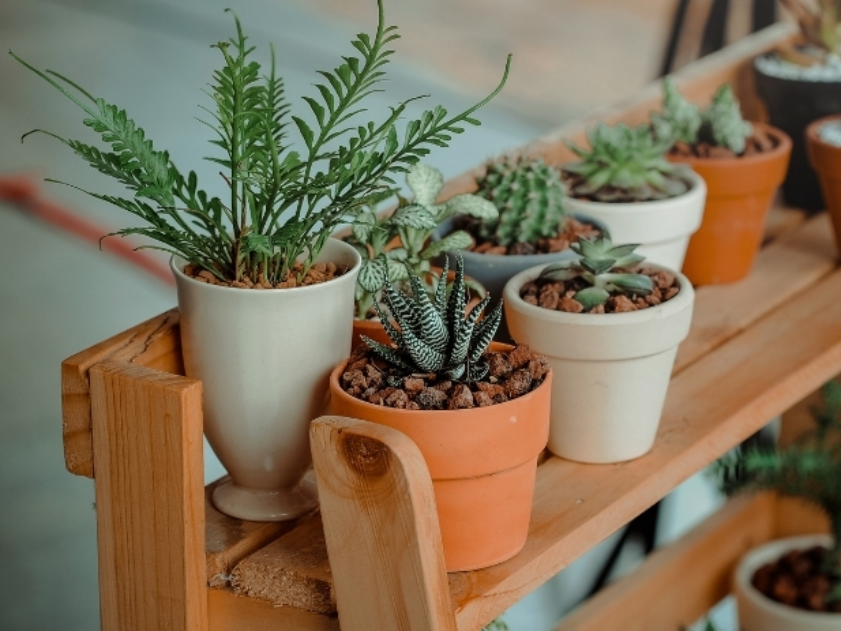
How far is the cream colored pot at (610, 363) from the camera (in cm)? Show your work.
Endpoints: (643, 262), (642, 455)
Actual size ≈ 10.8 cm
Apparent size = √((643 - 642)² + (455 - 262)²) = 193 px
Focal length ≈ 2350 px
Depth = focal length · actual size / apparent size = 2350 · 10.8 / 193 = 131.5 cm
